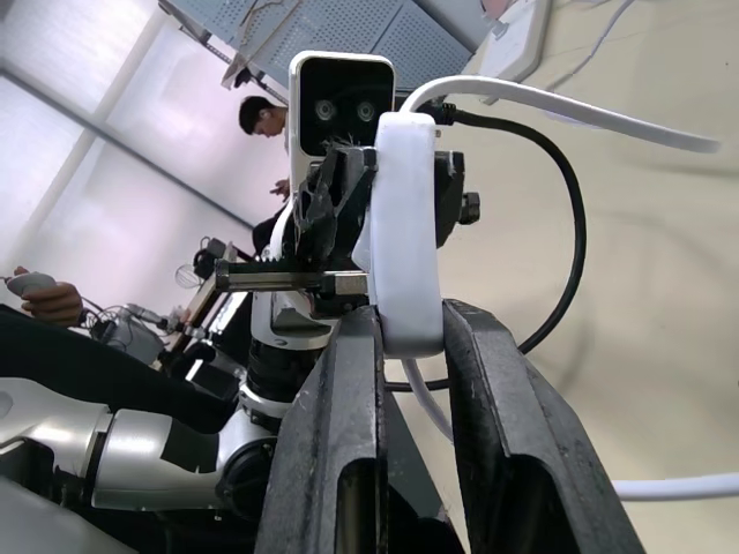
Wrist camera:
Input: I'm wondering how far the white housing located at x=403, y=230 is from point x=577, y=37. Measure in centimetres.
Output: 50.7 cm
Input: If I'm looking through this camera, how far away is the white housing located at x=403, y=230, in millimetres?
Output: 96 mm
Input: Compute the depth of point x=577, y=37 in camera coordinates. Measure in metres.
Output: 0.481 m
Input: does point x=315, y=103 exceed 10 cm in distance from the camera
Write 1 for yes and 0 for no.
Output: 1
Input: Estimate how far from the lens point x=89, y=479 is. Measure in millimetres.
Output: 290 mm
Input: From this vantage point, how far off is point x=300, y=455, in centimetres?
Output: 6.1 cm
